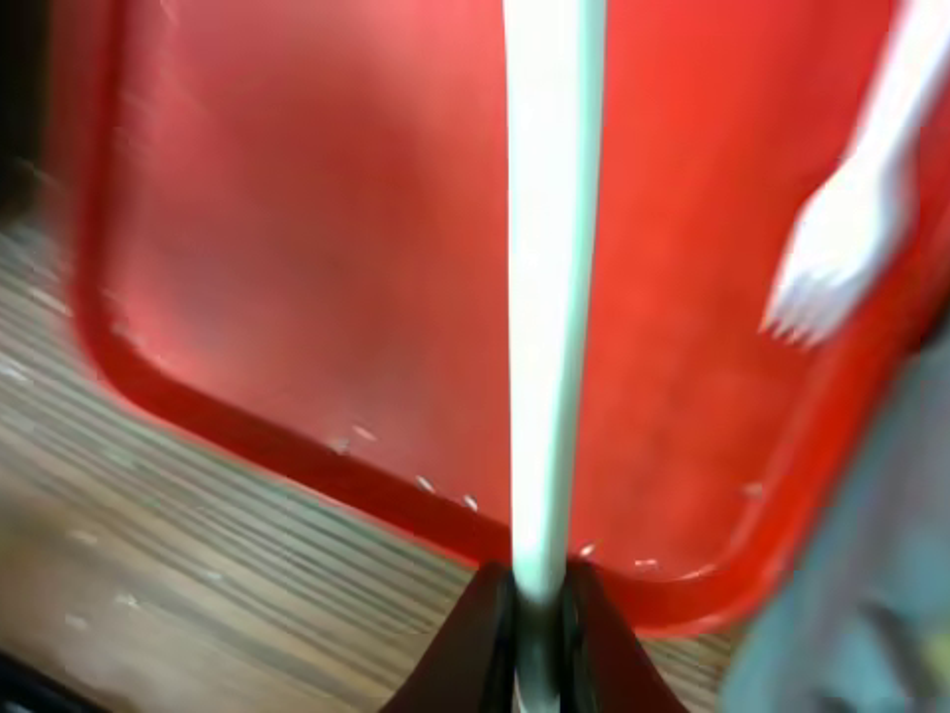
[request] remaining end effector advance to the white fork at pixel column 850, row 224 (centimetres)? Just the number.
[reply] 11.9
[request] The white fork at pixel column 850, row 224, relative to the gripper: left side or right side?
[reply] right
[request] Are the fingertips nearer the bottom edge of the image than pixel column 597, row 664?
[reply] no
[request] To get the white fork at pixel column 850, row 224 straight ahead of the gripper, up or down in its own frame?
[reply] up
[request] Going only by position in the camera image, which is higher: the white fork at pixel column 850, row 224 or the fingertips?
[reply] the white fork at pixel column 850, row 224
